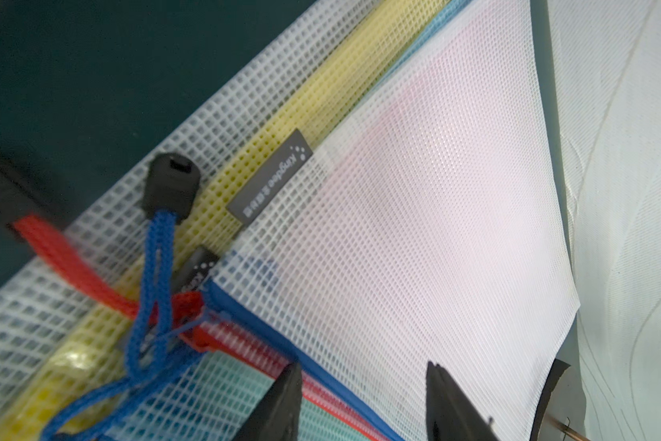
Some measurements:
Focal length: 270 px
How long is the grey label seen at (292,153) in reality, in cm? 3.5
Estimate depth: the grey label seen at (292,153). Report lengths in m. 0.097
